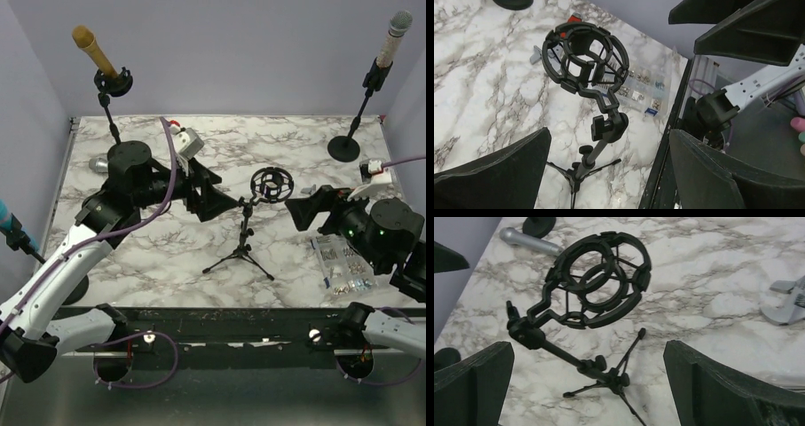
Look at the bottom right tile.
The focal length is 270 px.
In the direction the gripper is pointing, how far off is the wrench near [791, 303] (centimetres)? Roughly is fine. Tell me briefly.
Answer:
The wrench near [791, 303] is 19 cm ahead.
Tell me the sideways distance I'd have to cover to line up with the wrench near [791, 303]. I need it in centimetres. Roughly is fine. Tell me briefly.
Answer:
My estimate is 31 cm right.
